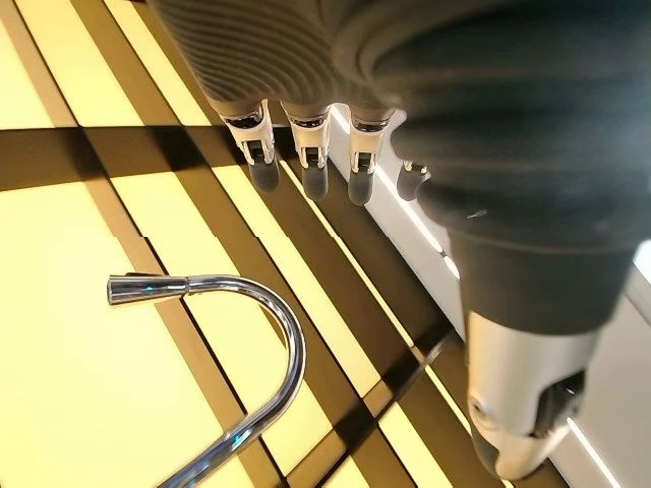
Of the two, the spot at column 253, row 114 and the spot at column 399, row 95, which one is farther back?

the spot at column 253, row 114

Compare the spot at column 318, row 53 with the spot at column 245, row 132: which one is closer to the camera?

the spot at column 318, row 53

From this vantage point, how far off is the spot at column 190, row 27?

78 mm

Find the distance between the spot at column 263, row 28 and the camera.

73 mm

